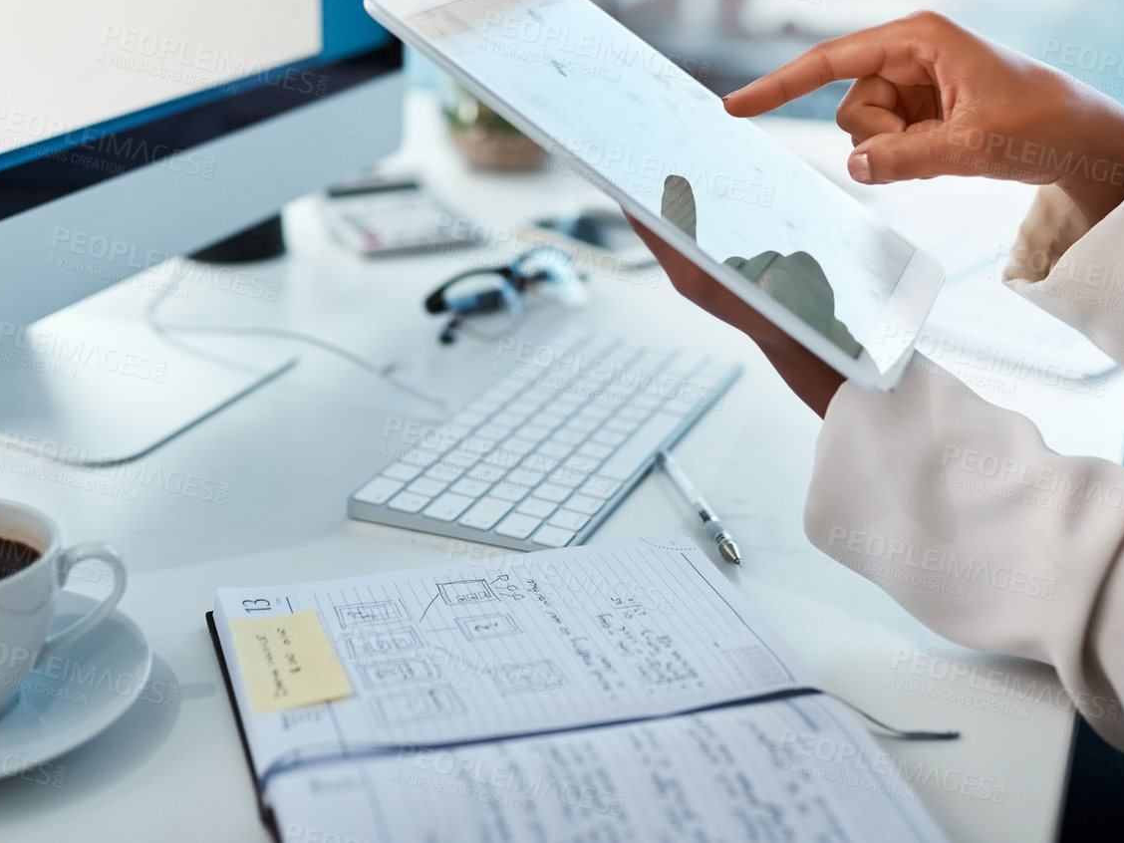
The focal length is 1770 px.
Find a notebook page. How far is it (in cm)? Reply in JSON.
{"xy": [516, 649], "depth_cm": 61.4}
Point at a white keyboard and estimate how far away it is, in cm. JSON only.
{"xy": [547, 444], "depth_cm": 78.5}
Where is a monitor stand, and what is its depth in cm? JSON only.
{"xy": [89, 378], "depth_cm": 86.5}
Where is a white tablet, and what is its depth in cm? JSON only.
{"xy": [675, 160], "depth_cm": 66.7}
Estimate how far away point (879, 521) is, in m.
0.643
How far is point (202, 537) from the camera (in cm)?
71.8
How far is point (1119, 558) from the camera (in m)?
0.608
